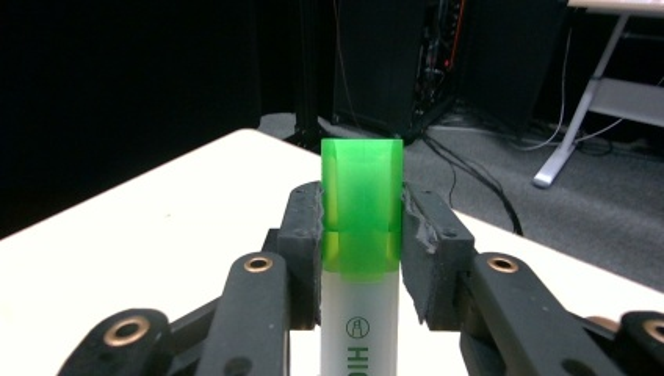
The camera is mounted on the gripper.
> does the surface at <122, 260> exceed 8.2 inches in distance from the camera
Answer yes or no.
Yes
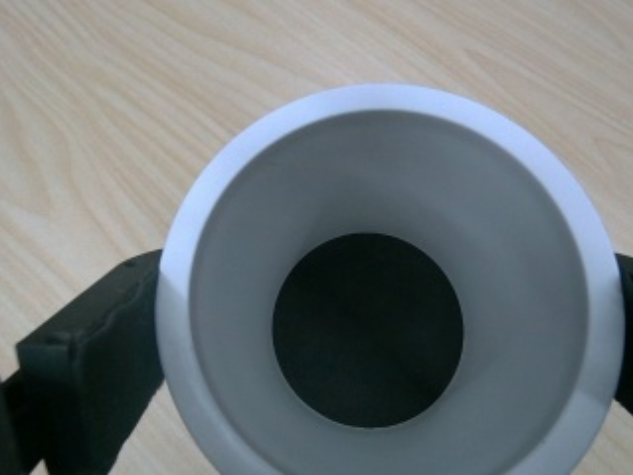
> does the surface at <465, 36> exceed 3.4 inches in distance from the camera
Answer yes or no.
Yes
